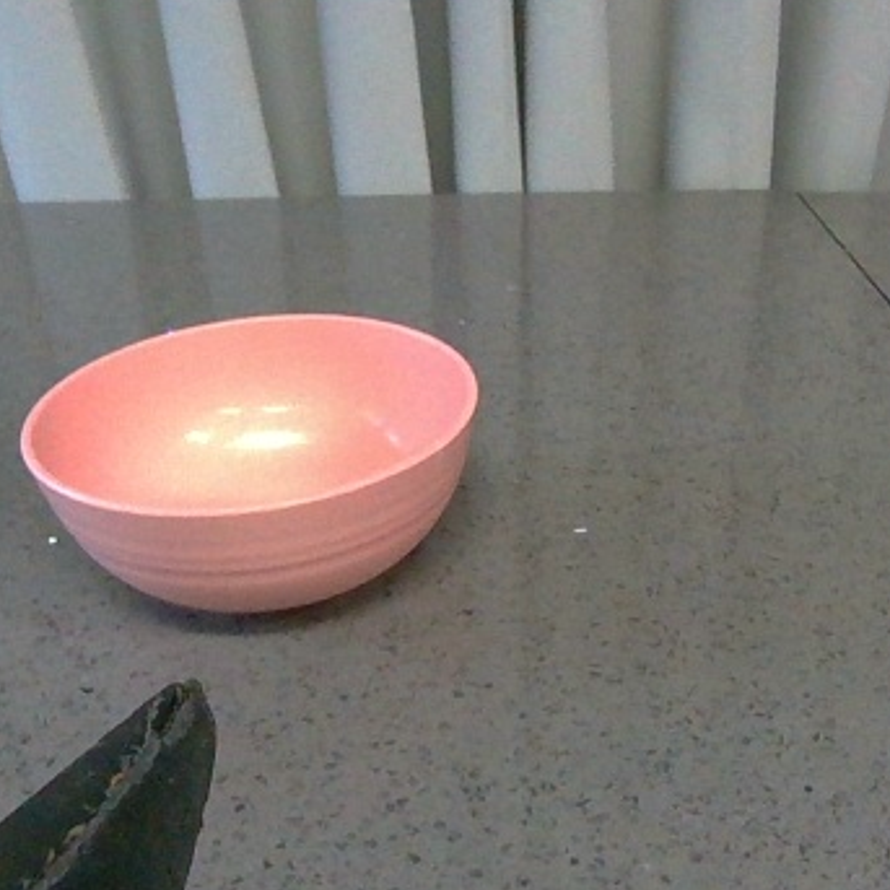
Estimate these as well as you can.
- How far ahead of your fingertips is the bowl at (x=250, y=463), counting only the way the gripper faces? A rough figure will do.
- 25 centimetres
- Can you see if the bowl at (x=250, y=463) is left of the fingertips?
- Yes
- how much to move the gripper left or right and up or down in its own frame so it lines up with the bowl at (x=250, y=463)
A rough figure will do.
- 11 centimetres left, 12 centimetres down
